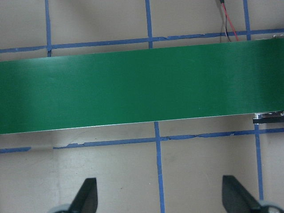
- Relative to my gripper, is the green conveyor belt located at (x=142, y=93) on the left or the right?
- Left
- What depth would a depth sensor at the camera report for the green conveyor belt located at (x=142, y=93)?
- 41.6 cm
